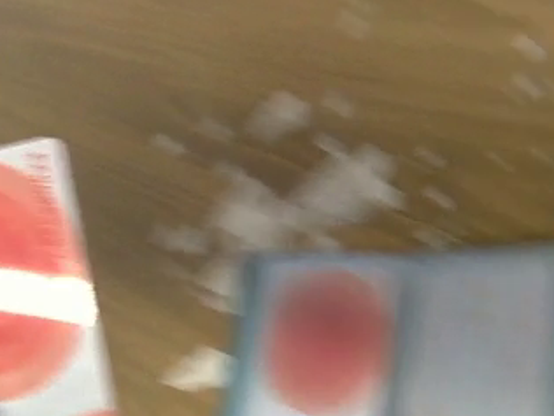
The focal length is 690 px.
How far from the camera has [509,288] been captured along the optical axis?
215 millimetres

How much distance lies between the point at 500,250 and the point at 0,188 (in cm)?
16.6

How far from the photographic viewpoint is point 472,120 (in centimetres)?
26.2

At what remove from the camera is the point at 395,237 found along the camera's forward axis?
26.6cm

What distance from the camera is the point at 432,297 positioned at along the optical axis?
9.29 inches

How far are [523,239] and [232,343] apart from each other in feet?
0.43

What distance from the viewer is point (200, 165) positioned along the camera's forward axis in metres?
0.35

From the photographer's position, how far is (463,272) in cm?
23.2

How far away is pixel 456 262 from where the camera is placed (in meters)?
0.24

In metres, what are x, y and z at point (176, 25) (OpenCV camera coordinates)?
(-0.058, -0.105, 0.399)

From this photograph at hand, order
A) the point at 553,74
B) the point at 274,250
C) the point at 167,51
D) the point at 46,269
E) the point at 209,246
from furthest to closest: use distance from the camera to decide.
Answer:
the point at 167,51
the point at 209,246
the point at 274,250
the point at 553,74
the point at 46,269

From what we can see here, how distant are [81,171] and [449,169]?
0.781 ft

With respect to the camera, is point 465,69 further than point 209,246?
No

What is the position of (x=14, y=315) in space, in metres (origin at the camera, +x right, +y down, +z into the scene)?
(-0.056, 0.023, 0.145)

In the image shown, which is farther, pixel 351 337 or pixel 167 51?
pixel 167 51

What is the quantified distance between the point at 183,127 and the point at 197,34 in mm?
57

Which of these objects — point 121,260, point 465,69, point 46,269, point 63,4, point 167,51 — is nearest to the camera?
point 46,269

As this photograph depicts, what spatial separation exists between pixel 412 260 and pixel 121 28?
268mm

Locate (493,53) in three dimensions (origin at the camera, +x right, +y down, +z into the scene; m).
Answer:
(0.083, -0.059, 0.266)

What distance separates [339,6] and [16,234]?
222 millimetres

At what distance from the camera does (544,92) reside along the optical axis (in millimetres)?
248

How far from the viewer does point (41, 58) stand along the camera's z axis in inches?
19.25

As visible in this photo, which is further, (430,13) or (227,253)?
(227,253)
